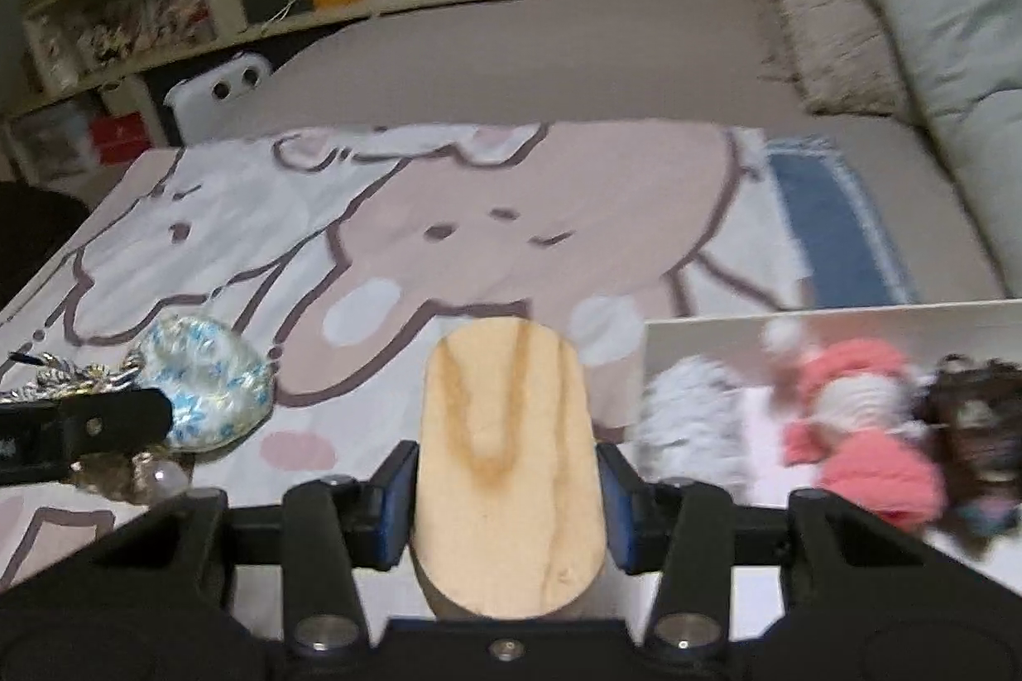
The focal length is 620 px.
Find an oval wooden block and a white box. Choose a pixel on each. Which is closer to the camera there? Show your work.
Oval wooden block: at (504, 466), depth ~ 12.0 cm
White box: at (872, 321), depth ~ 27.8 cm
Compare the depths: 12.0 < 27.8
Closer: oval wooden block
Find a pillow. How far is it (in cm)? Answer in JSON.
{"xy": [822, 19], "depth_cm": 59.3}
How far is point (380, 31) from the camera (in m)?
0.958
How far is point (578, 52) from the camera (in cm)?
76.0
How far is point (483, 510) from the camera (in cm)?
11.3
